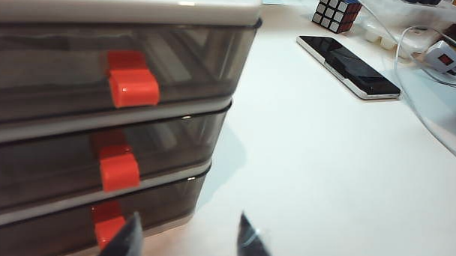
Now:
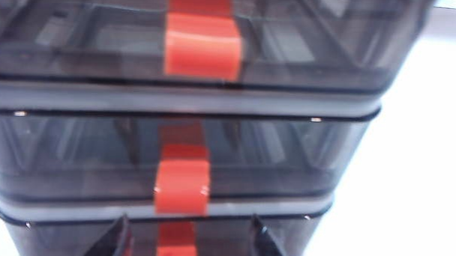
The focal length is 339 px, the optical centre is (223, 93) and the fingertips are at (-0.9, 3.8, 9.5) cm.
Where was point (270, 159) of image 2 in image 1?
[163, 147]
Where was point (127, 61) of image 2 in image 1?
[78, 99]
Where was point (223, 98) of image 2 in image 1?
[141, 112]
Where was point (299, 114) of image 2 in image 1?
[186, 114]
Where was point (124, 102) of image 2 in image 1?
[79, 125]
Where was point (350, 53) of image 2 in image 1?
[211, 71]
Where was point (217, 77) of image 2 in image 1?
[147, 103]
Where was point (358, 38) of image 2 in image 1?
[215, 61]
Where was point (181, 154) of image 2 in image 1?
[114, 152]
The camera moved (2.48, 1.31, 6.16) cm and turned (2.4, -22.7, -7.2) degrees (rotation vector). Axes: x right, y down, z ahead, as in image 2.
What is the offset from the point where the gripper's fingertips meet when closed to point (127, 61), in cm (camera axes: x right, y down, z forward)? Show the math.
Same point in image 1: (78, 99)
Lens distortion: small
Corrected for the turn = (78, 99) rotated by (-2.4, 22.7, 7.2) degrees = (219, 104)
Parallax in x = 219 - 127 = 92 px
Pixels from centre = 219 - 223 = -4 px
Depth = (focal length * move right - pixels from centre * move ahead) / parallax = (339 * 2.48 - (-4) * 6.16) / 92 = (840.72 - (-24.64)) / 92 = 865.36 / 92 = 9.4 cm
Right of the camera = (x - centre x) * depth / focal length = (127 - 223) * 9.4 / 339 = -2.7 cm
Down from the camera = (y - centre y) * depth / focal length = (61 - 93) * 9.4 / 339 = -0.9 cm
Offset = (right, down, depth) - fingertips = (-2.7, -0.9, 9.4) - (-0.9, 3.8, 9.5) = (-1.8, -4.7, -0.1) cm
Is that point where the fingertips would close? no
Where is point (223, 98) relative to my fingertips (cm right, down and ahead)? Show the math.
Same point in image 1: (141, 112)
Lens distortion: small
Corrected for the turn = (141, 112) rotated by (-2.4, 22.7, 7.2) degrees = (274, 124)
Parallax in x = 274 - 223 = 51 px
Pixels from centre = 274 - 223 = 51 px
Depth = (focal length * move right - pixels from centre * move ahead) / parallax = (339 * 2.48 - 51 * 6.16) / 51 = (840.72 - 314.16) / 51 = 526.56 / 51 = 10.3 cm
Right of the camera = (x - centre x) * depth / focal length = (223 - 223) * 10.3 / 339 = 0.0 cm
Down from the camera = (y - centre y) * depth / focal length = (98 - 93) * 10.3 / 339 = 0.2 cm
Offset = (right, down, depth) - fingertips = (0.0, 0.2, 10.3) - (-0.9, 3.8, 9.5) = (0.9, -3.6, 0.8) cm
Is that point where the fingertips would close? no
